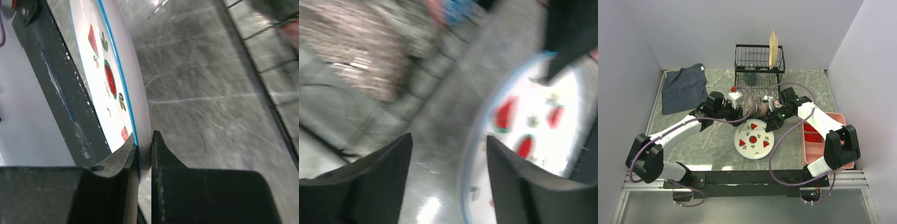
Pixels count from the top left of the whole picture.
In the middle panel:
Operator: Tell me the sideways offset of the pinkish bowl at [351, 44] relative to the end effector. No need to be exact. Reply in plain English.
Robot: 123 millimetres left or so.
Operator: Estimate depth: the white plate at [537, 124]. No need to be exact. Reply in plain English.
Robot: It's 234 millimetres away.
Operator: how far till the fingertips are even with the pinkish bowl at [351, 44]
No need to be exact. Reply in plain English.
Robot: Something like 139 millimetres.
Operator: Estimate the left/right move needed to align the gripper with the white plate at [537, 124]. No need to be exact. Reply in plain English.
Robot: Around 96 millimetres right.
